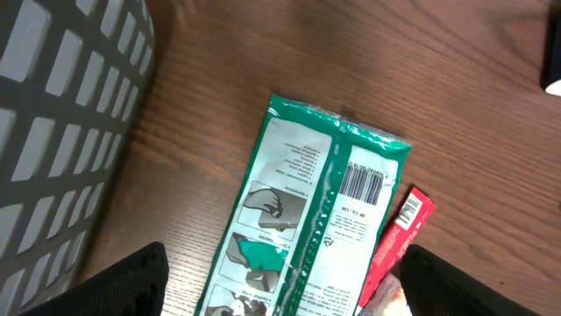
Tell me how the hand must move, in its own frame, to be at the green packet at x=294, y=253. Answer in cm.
The hand-frame displacement from the fingertips to the green packet at x=294, y=253 is 1.1 cm right, 11.1 cm down and 11.6 cm forward.

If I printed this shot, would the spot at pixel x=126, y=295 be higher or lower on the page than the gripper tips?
In the shot, the spot at pixel x=126, y=295 appears lower than the gripper tips.

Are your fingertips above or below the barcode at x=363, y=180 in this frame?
The fingertips appear below the barcode at x=363, y=180 in the frame.

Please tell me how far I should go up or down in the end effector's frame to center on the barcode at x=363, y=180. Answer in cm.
The TCP, moving up or down in gripper coordinates to center on the barcode at x=363, y=180, needs to go 6.0 cm down.

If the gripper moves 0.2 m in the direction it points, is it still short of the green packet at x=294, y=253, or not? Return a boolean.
false

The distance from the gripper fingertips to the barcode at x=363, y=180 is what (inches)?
Looks like 7.1 in.

